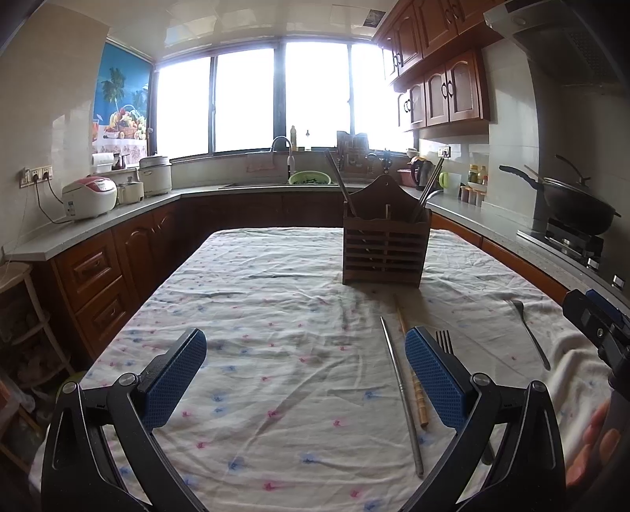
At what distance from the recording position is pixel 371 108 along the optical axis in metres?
1.93

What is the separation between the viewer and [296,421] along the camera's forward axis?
0.17m

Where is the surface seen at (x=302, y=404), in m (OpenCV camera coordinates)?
(0.000, 0.133, 0.193)

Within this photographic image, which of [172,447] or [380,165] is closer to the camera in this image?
[172,447]

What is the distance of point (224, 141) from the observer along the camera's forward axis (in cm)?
204.9

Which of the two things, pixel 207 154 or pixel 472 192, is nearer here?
pixel 472 192

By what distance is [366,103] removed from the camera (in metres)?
1.91

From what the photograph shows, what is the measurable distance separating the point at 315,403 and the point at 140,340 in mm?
235

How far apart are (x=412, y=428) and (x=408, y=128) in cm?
205.0

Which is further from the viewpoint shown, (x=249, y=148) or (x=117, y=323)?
(x=249, y=148)

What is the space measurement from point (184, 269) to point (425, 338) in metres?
0.48

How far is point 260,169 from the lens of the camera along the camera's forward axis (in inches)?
76.37

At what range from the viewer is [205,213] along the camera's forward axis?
1.53m

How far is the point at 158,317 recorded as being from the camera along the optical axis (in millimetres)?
307

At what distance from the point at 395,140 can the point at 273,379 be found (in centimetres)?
235.1

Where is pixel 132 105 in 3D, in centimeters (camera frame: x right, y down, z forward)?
(-156.6, -139.8, 147.5)

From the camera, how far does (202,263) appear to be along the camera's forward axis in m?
0.50
